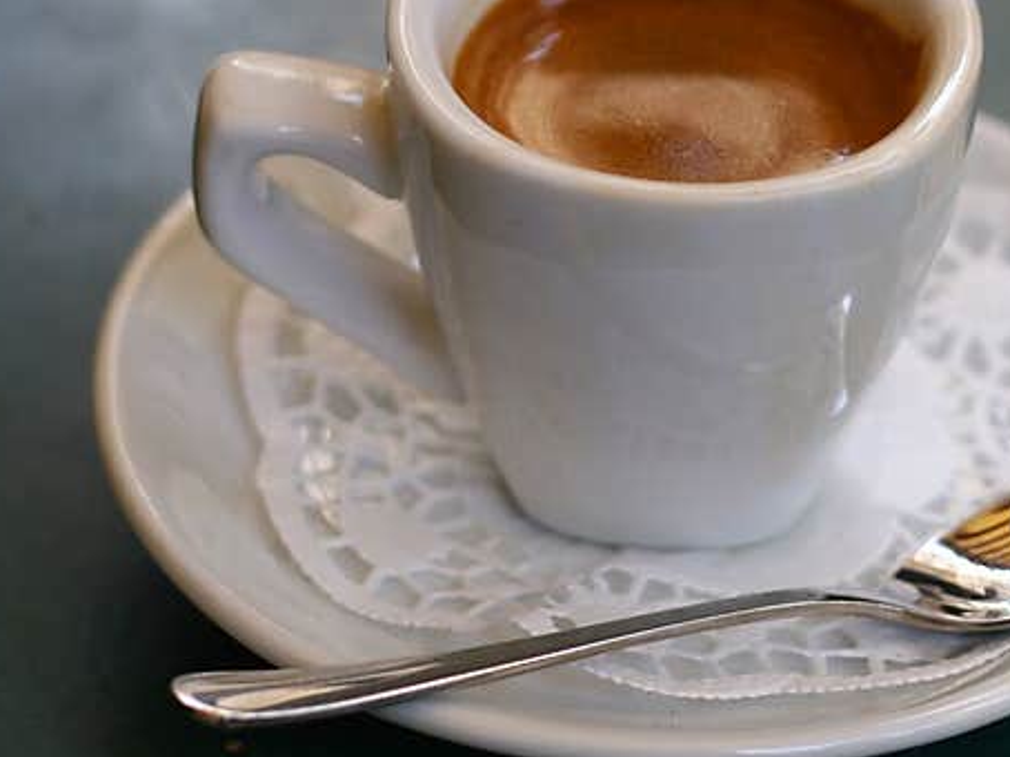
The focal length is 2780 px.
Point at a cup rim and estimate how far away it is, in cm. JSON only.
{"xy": [546, 168], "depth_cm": 26.8}
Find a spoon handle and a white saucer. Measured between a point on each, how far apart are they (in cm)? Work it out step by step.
Spoon handle: at (479, 662), depth ≈ 26.9 cm
White saucer: at (586, 713), depth ≈ 27.1 cm
Gap in the image plane ≈ 1.1 cm
Depth gap = 27.1 - 26.9 = 0.2 cm
Straight-line distance = √(gap in the image plane² + depth gap²) = √(1.1² + 0.2²) = 1.1 cm
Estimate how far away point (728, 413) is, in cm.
28.9
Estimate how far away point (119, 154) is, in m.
0.372
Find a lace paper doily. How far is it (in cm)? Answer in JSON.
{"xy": [877, 499], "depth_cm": 31.4}
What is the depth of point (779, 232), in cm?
27.0
